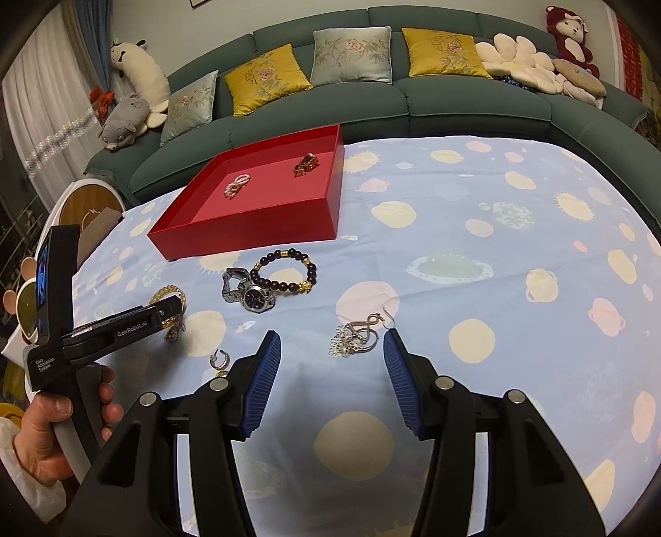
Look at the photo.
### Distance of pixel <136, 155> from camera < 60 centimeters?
no

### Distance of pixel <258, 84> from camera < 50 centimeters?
no

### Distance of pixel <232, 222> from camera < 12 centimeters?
no

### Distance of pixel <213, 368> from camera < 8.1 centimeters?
no

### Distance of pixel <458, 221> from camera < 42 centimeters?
yes

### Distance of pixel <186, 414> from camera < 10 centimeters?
yes

